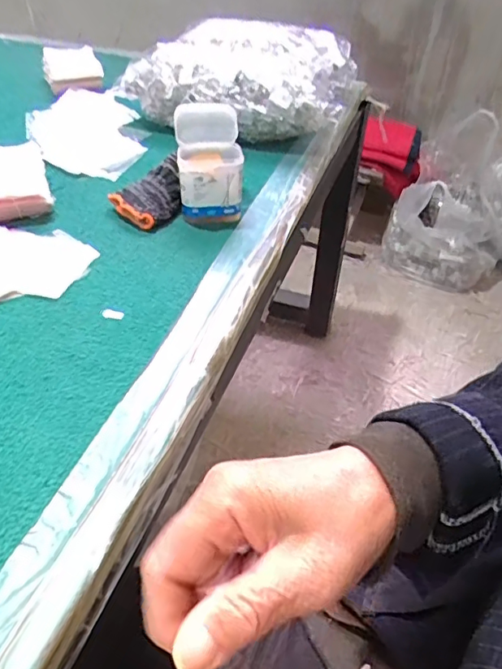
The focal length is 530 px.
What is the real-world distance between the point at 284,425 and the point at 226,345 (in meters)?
0.727

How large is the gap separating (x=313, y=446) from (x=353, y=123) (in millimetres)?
638

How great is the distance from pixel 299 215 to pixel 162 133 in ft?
0.833

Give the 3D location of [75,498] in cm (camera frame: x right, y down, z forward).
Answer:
(-10.7, 10.0, 32.6)

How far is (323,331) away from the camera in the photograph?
131.3 cm

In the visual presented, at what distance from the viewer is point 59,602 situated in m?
0.281

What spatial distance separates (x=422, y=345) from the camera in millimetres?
1340

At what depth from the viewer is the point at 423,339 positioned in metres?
1.352

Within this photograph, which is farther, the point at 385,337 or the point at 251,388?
the point at 385,337

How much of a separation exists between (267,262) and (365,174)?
1.045 meters

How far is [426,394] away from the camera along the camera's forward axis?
126.4 centimetres

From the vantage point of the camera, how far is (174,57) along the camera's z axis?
2.440ft

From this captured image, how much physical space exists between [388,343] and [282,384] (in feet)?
1.053

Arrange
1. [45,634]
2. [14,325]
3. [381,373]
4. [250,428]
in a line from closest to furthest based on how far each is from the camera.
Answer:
1. [45,634]
2. [14,325]
3. [250,428]
4. [381,373]

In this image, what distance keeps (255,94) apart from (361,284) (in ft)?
2.970

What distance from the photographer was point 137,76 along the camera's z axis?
71.6cm

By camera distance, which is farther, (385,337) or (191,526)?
(385,337)

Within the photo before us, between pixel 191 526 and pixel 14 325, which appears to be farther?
pixel 14 325

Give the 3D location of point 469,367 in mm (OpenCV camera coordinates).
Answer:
(553, 83, 1353)

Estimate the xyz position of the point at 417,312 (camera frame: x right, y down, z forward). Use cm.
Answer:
(44.4, -5.7, 142.0)

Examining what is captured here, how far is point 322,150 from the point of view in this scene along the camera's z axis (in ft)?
2.331

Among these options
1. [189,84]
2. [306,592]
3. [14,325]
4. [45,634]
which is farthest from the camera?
[189,84]

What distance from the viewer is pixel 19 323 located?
0.438m
